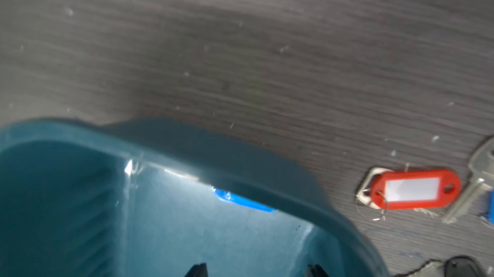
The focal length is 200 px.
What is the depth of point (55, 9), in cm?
11.3
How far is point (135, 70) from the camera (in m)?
0.12
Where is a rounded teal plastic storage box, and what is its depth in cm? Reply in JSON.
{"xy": [125, 215], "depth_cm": 14.9}
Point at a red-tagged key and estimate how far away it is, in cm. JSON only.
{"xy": [427, 188], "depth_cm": 11.7}
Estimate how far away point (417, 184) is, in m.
0.12
